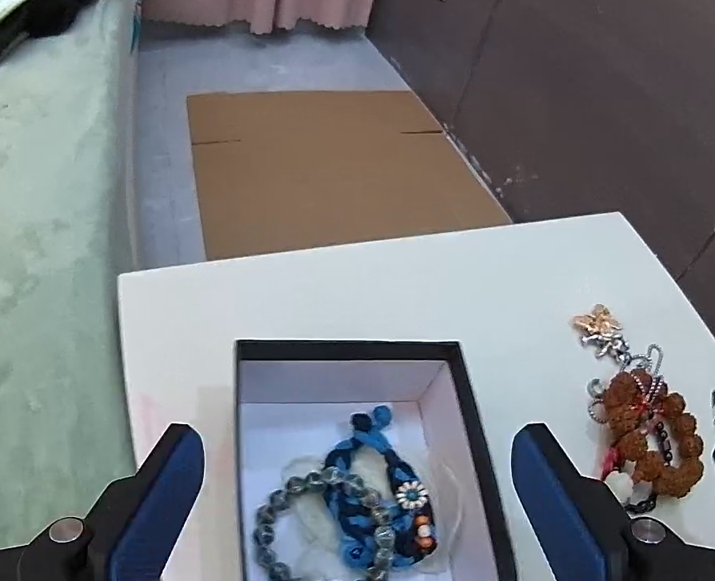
<question>Is the distance from the camera to pixel 345,90 smaller than the distance from the camera to pixel 461,207? Answer yes or no.</question>
<answer>no</answer>
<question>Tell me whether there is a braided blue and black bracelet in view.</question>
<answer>Yes, a braided blue and black bracelet is in view.</answer>
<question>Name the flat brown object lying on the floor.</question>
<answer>A sheet of cardboard</answer>
<question>How far into the scene is the gold charm at 595,320, counting from the camera? (Unit: centimeters)</question>
<answer>32.3 centimeters</answer>
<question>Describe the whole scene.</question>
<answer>A white table holds an open black-edged box with a beaded bracelet and a braided blue one inside, and a cluster of brown beads and charms lies to the right. Beyond the table, a flat piece of cardboard is on the floor between a pale green surface and a dark brown wall. Two gripper fingers with blue pads reach in from the lower edge.</answer>
<question>pixel 560,272 vs the black jewelry box at 441,449, which is further away</question>
<answer>pixel 560,272</answer>
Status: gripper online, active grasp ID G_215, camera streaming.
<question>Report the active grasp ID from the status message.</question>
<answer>The active grasp ID is G_215.</answer>
<question>Which is nearer to us in this shot, pixel 369,453 or the white table at 351,294?</question>
<answer>pixel 369,453</answer>
